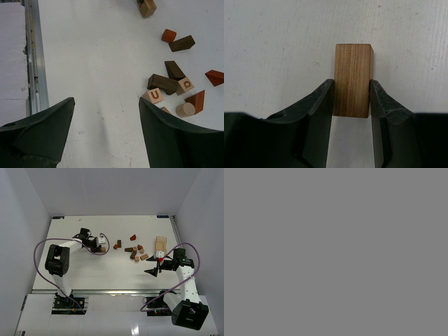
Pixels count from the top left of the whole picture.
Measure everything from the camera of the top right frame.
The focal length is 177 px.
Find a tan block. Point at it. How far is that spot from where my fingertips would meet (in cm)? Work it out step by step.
Where the fingertips would meet: pixel (352, 84), depth ~ 14.9 cm
Tan block: pixel (353, 72), depth ~ 14.4 cm
Forward = object depth - fingertip depth = 14.4 - 14.9 = -0.5 cm
Right of the fingertips ~ 0.1 cm
Down from the fingertips ~ -1.1 cm
Total distance = sqrt(forward**2 + right**2 + down**2) = sqrt((-0.5)**2 + 0.1**2 + (-1.1)**2) = 1.2 cm
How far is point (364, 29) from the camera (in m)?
0.184
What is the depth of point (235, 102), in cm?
20.1
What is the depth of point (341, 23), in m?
0.188
